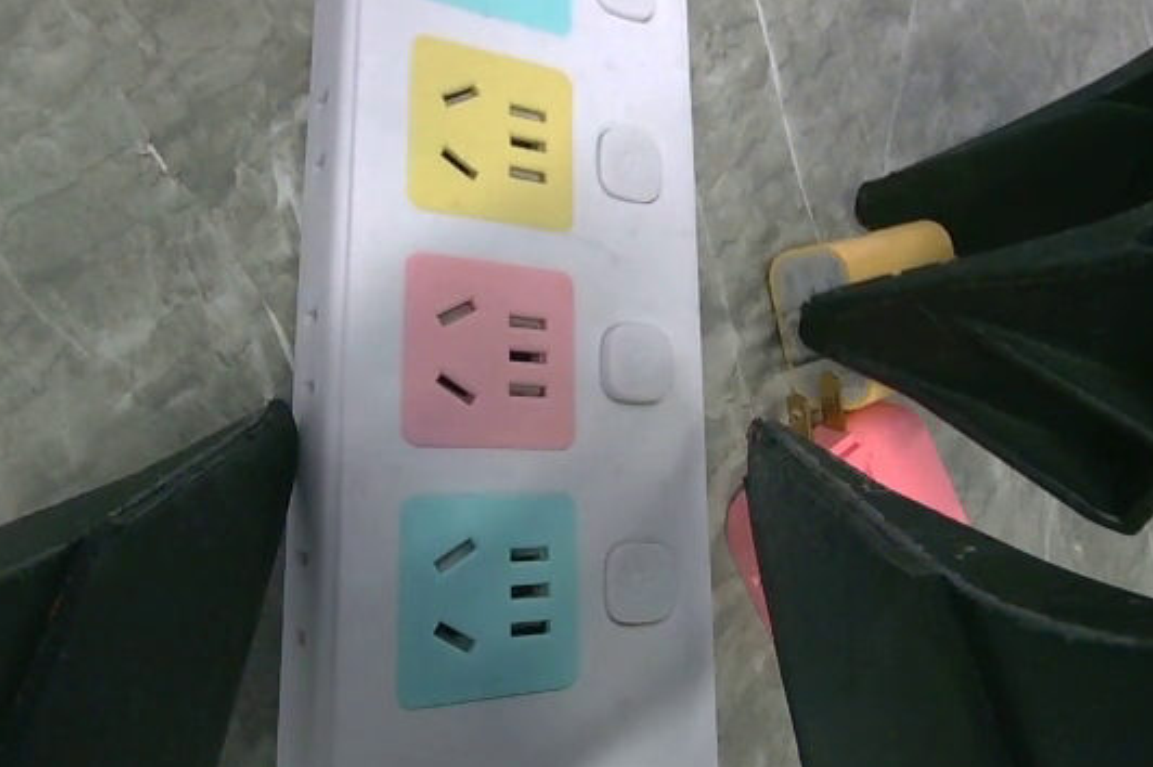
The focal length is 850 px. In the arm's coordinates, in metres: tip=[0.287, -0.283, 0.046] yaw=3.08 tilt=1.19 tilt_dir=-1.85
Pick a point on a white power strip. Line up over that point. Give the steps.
White power strip: at (499, 672)
Spot straight below the gripper: (513, 434)
Offset right in the image ≈ -0.001 m
Offset up in the image ≈ -0.040 m
Image right, in the arm's axes = (cos(yaw), sin(yaw)) = (cos(3.08), sin(3.08)) = (-0.998, 0.062)
Image up, in the arm's axes = (-sin(yaw), cos(yaw)) = (-0.062, -0.998)
Move = offset right × image right + offset up × image up = -0.001 × (-0.998, 0.062) + (-0.040) × (-0.062, -0.998) = (0.003, 0.040) m
Goal = tip + move = (0.287, -0.283) + (0.003, 0.040) = (0.290, -0.243) m
Distance to move = √(0.003² + 0.040²) = 0.040 m
Lined up to begin with (within 0.02 m)? 0.040 ≥ 0.02, so no
